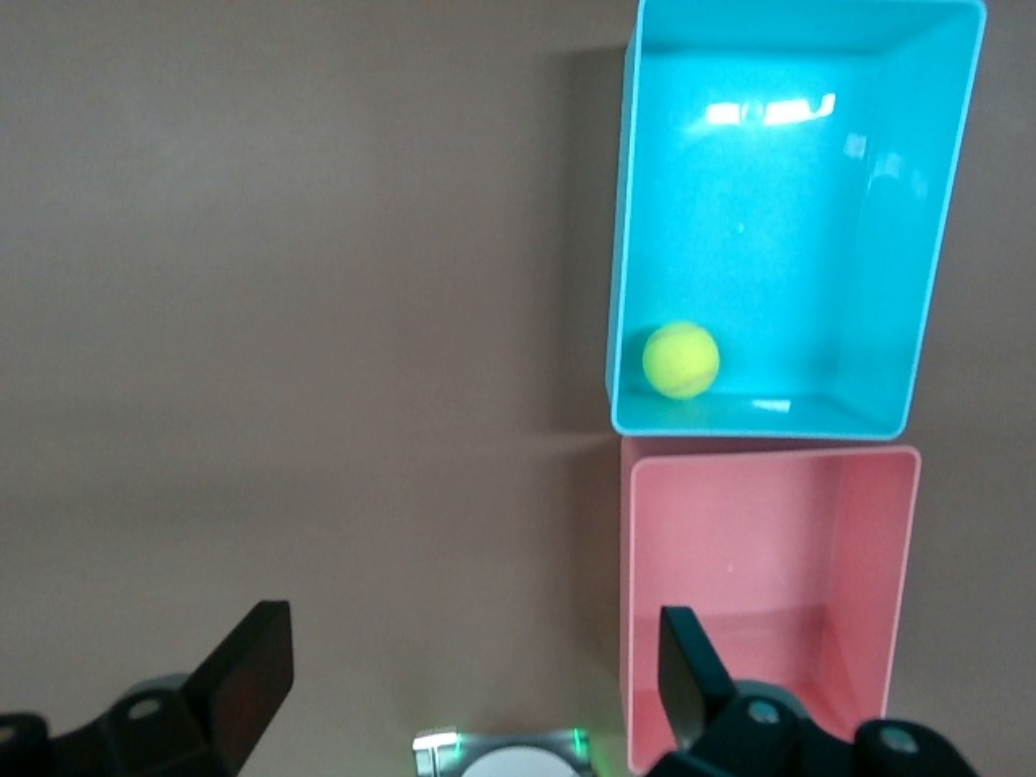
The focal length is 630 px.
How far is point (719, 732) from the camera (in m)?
0.100
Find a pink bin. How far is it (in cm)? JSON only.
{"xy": [782, 543], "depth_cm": 59.3}
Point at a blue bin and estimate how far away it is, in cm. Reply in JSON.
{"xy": [793, 128], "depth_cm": 50.6}
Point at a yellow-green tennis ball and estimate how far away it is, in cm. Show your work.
Location: (682, 352)
Endpoints: (681, 322), (681, 399)
Apparent span = 399 − 322 = 77 px
True span ≈ 6.0 cm
Distance from the camera = focal length × true span / apparent span = 630 × 6.0 / 77 = 49.1 cm
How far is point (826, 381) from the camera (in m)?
0.549
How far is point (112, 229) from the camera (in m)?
0.507
